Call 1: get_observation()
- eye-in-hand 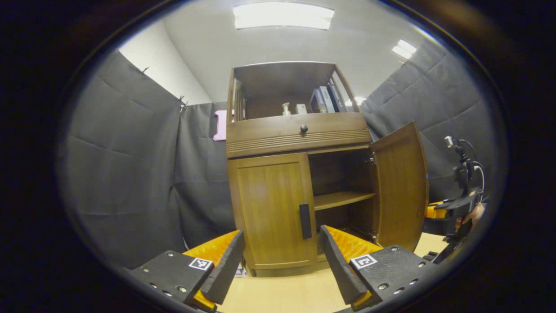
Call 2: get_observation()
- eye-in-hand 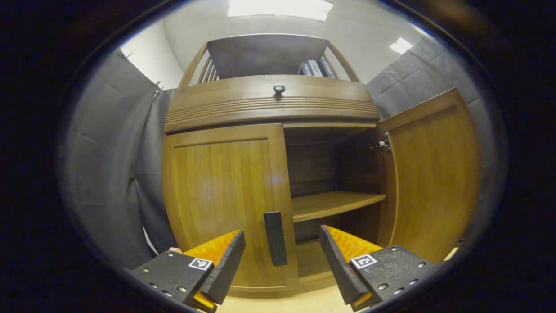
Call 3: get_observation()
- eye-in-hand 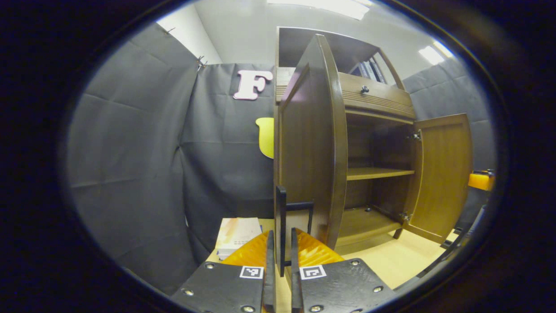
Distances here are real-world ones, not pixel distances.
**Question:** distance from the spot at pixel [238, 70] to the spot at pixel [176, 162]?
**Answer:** around 983 millimeters

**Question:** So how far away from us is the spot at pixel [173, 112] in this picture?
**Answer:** around 665 millimeters

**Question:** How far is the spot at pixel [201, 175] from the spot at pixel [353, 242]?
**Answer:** around 906 millimeters

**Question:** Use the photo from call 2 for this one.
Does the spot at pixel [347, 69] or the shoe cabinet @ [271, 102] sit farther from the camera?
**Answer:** the spot at pixel [347, 69]

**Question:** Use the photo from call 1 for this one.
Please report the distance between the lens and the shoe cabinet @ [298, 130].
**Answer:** around 521 millimeters

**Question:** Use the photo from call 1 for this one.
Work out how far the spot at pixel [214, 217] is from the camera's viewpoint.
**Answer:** around 899 millimeters

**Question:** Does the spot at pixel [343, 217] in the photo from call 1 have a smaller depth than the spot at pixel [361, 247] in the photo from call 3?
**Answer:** no

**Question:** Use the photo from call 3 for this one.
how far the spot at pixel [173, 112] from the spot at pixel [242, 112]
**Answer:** around 484 millimeters

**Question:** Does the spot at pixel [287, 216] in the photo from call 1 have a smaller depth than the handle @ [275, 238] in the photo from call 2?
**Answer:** no

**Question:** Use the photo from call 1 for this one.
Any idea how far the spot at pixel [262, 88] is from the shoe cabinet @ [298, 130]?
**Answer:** around 576 millimeters

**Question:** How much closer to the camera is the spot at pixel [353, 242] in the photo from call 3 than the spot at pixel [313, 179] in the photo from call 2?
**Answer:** 250 millimeters

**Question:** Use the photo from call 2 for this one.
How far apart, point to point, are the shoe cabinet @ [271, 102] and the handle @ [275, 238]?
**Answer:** around 328 millimeters

